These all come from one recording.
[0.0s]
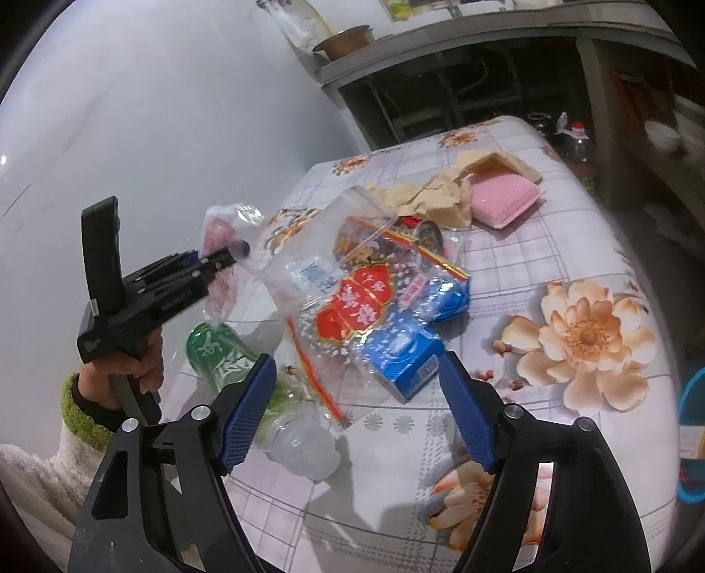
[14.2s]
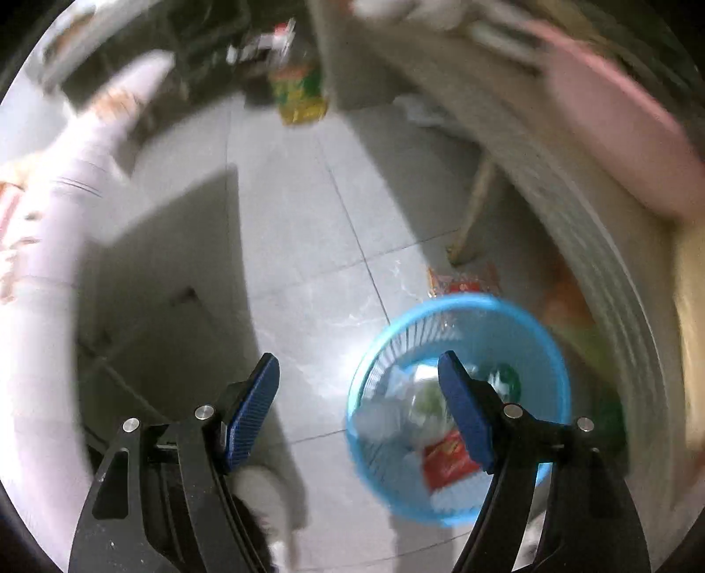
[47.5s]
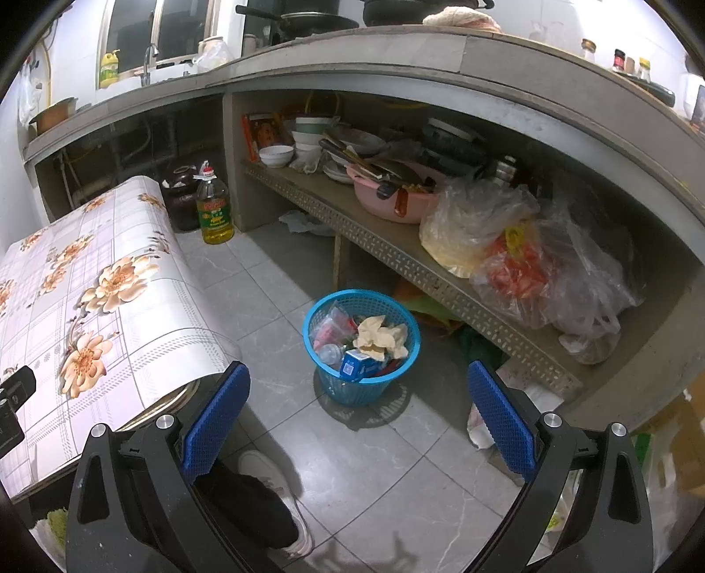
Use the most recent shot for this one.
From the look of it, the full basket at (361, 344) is 509 mm from the camera.
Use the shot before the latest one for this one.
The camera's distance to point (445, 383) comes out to 101 mm.
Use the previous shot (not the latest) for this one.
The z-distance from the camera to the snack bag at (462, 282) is 533 mm.
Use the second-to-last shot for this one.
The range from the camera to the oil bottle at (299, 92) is 665 mm.
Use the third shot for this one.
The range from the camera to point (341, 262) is 800 mm.
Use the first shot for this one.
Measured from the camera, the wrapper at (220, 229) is 215 mm away.
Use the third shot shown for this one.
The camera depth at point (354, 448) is 581 mm.
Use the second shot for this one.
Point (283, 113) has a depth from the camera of 746 mm.
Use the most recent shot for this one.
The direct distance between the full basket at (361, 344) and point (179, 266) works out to 347 mm.
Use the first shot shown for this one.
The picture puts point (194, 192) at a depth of 440 mm.
